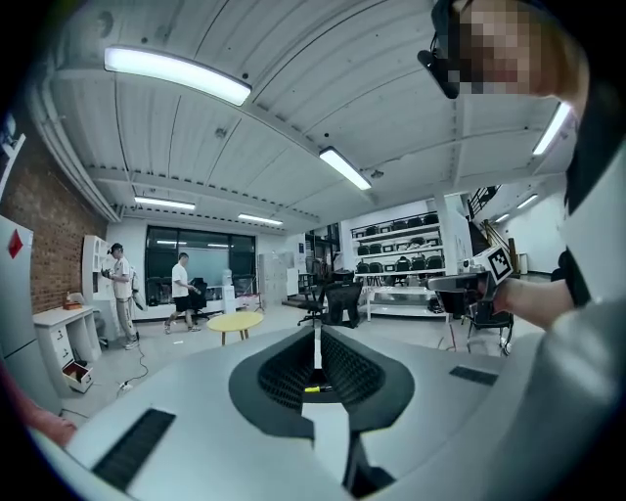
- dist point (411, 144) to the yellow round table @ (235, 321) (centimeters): 334
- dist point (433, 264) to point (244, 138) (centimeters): 381
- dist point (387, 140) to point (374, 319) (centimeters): 338
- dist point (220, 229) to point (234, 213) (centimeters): 90
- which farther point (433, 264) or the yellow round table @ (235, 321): point (433, 264)
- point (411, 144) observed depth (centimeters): 170
